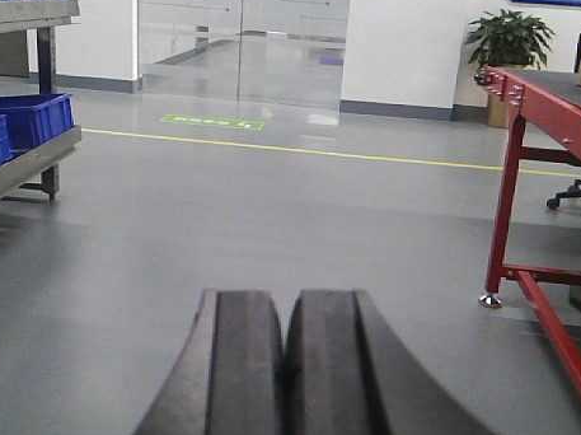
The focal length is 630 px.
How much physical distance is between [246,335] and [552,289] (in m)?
2.401

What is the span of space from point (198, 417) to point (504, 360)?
6.308 feet

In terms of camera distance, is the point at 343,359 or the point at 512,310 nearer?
the point at 343,359

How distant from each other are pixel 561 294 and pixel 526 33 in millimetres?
3038

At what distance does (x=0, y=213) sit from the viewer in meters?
2.667

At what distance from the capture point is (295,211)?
9.444ft

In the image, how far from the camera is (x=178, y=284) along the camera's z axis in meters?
2.166

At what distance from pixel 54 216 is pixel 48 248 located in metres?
0.327

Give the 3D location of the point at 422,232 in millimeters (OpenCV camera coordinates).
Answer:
(572, 63, 2741)

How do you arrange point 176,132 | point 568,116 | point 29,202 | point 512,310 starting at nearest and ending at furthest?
point 568,116, point 512,310, point 29,202, point 176,132

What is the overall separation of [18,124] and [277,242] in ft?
3.536

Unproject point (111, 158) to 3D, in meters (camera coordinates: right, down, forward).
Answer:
(-1.004, -0.332, 3.517)

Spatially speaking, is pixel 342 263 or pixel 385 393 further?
pixel 342 263

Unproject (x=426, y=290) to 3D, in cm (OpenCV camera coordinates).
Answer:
(47.7, 25.5, 224.0)

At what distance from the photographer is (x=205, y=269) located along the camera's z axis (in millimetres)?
2291

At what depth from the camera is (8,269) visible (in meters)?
2.196

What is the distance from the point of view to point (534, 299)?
1947mm

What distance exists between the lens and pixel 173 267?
228.5 centimetres

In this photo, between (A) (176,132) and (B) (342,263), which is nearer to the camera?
(B) (342,263)

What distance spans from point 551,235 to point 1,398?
2245mm

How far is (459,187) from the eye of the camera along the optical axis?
3372 mm

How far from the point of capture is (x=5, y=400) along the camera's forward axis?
1.575 meters

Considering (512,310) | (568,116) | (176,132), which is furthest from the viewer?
(176,132)
